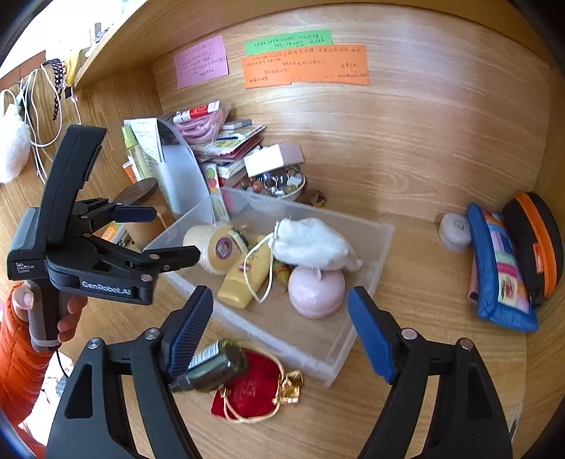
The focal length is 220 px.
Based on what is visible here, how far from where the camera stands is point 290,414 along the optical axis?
153mm

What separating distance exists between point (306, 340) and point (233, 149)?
27.1cm

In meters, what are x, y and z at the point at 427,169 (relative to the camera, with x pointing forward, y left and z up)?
(0.268, -0.228, 0.100)

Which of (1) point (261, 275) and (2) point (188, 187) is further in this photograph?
(2) point (188, 187)

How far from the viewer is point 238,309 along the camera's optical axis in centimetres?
25.6

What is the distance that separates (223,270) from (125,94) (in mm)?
461

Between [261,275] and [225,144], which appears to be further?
[225,144]

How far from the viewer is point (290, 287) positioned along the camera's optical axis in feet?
0.74

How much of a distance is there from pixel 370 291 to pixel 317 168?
0.854 ft

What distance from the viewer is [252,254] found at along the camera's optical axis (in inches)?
10.89

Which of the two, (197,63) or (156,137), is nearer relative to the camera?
(156,137)

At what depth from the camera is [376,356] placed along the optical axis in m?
0.07

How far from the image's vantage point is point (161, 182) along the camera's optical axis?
1.294ft

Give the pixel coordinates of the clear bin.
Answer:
(364, 268)

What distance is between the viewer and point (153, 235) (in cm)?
30.4

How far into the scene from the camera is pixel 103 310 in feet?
0.85

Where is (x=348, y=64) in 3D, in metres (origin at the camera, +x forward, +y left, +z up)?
(0.226, -0.097, 0.240)

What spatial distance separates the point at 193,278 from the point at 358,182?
311 millimetres

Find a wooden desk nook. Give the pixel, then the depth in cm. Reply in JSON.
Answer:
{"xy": [406, 148], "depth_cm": 26.8}
